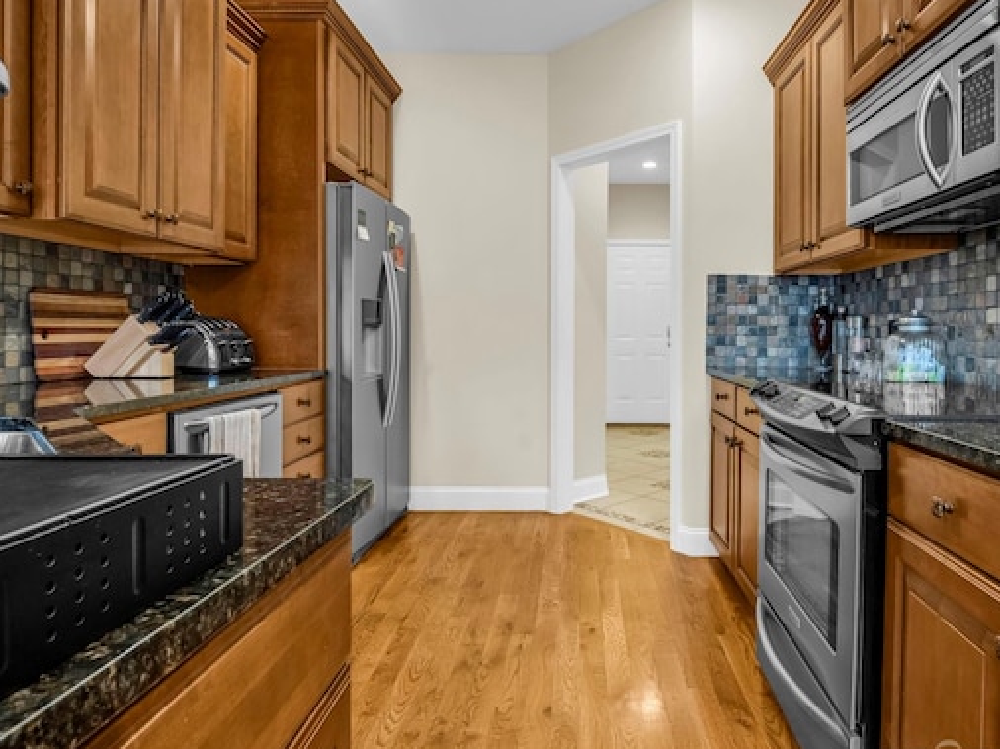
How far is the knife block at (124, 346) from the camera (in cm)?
241.2
